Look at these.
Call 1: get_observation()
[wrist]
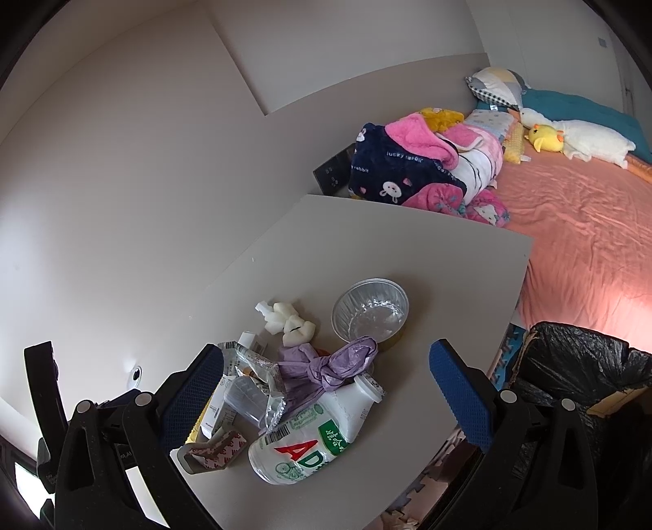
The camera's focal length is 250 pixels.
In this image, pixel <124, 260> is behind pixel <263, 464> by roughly 18.5 centimeters.
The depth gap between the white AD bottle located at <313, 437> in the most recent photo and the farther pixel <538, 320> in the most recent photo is 39.4 centimeters.
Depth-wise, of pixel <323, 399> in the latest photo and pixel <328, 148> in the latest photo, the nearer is pixel <323, 399> in the latest photo.
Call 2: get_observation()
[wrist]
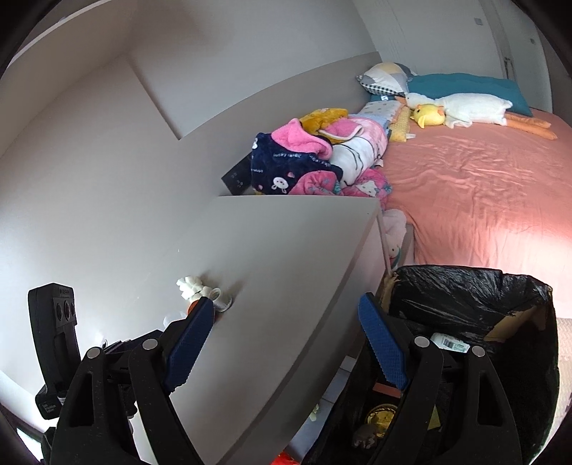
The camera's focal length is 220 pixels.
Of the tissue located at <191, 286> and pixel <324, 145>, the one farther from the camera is pixel <324, 145>.
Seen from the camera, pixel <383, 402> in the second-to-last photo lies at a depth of 21.1 centimeters.
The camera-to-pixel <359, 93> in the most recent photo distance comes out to 130.7 centimeters.
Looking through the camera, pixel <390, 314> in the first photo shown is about 27.7 centimeters away.
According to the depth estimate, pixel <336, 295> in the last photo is 26.2 centimeters from the camera.
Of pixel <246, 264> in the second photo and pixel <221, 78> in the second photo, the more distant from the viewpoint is pixel <221, 78> in the second photo.
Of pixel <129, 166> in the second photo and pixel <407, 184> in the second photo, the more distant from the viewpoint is pixel <407, 184> in the second photo.
